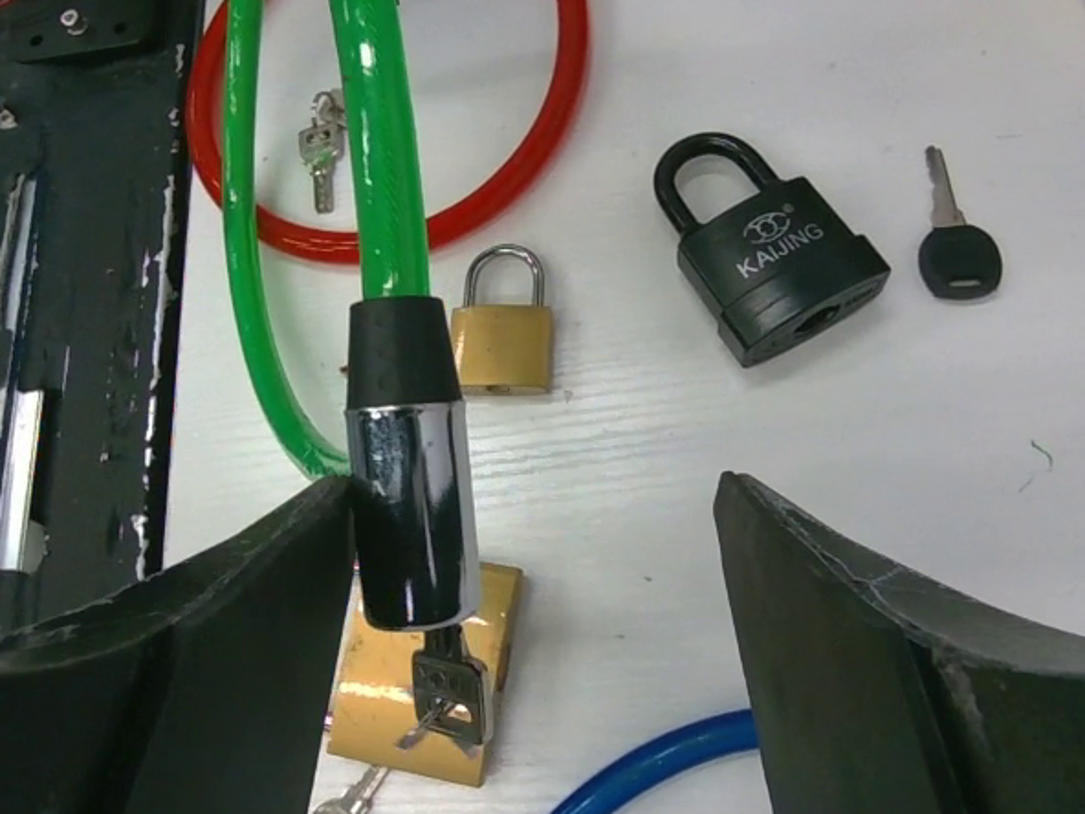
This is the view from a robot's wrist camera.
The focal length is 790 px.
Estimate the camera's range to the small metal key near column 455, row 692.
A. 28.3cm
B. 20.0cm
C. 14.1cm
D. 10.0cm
C.
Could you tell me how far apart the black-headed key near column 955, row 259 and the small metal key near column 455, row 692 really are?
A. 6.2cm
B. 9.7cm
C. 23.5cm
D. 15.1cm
C.
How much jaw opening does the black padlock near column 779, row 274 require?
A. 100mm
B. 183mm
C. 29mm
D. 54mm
D.
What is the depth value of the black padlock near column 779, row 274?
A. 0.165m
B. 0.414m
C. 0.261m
C.
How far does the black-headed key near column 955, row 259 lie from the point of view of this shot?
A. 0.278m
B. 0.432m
A.
